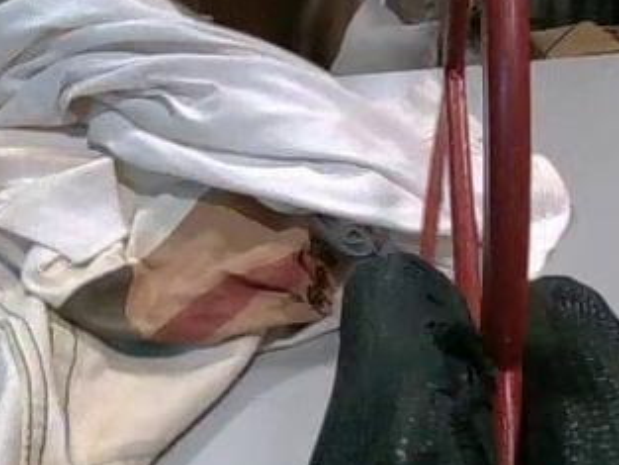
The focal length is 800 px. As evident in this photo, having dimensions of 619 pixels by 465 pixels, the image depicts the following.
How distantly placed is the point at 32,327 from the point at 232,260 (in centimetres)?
8.7

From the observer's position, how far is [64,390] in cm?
31.6

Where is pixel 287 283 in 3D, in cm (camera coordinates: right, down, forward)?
(-0.9, 2.4, 37.6)

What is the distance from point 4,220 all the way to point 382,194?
0.563 feet

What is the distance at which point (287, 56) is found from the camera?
0.443m

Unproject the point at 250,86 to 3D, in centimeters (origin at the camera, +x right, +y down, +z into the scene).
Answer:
(-2.9, -7.4, 41.7)

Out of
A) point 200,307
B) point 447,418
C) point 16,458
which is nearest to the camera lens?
point 447,418

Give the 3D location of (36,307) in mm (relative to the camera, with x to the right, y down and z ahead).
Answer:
(-110, 31, 349)

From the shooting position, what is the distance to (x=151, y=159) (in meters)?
0.411

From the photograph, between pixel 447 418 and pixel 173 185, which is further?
pixel 173 185

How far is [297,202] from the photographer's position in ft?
1.245

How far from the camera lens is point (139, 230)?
1.334ft

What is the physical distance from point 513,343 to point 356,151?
0.330 m

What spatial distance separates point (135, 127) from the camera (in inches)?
16.73

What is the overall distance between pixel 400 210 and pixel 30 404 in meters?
0.178

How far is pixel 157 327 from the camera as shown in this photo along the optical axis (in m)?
0.351

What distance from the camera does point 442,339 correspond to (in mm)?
70

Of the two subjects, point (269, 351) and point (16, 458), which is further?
point (269, 351)

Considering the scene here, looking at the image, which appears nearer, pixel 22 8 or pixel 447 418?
pixel 447 418

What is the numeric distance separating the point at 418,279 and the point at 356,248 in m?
0.320

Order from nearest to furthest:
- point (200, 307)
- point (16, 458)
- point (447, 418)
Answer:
1. point (447, 418)
2. point (16, 458)
3. point (200, 307)

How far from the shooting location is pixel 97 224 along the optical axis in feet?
1.301

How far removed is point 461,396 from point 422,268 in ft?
0.063
